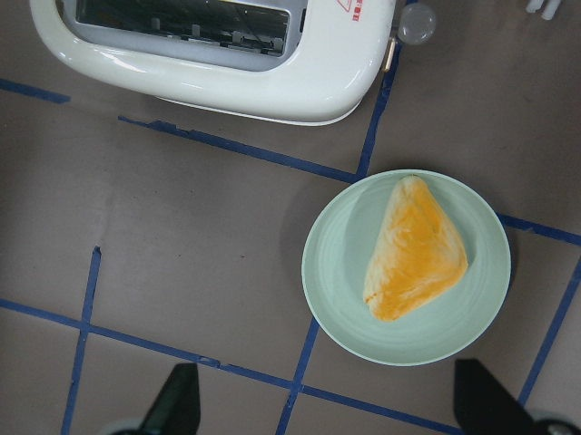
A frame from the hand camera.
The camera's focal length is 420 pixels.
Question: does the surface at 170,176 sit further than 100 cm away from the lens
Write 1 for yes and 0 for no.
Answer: 0

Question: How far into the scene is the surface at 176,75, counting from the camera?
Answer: approx. 25.5 cm

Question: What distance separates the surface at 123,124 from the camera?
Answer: approx. 42.1 cm

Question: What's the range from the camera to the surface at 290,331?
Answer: approx. 45.1 cm

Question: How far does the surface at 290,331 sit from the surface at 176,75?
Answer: approx. 29.5 cm

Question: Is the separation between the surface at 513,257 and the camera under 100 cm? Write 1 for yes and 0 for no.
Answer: 1

